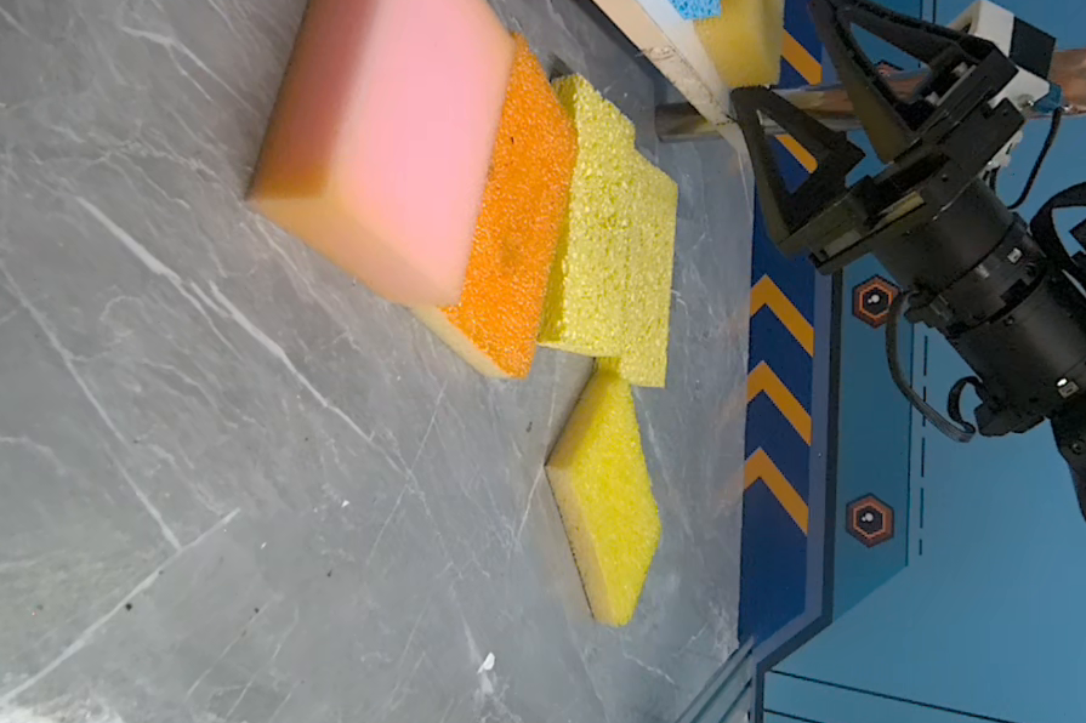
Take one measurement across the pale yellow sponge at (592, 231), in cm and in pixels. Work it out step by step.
True size: about 12.1 cm
Edge pixels: (584, 354), (602, 97)
Size in pixels = sqrt((602 - 584)^2 + (354 - 97)^2) = 258 px
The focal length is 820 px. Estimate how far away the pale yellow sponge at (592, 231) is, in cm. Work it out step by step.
Depth = focal length * true size / size in pixels = 820 * 12.1 / 258 = 38.5 cm
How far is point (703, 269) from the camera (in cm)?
63.6
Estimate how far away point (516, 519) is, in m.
0.379
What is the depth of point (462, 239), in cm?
27.5
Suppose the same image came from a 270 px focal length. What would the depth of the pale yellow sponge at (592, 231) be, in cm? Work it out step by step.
Depth = focal length * true size / size in pixels = 270 * 12.1 / 258 = 12.7 cm
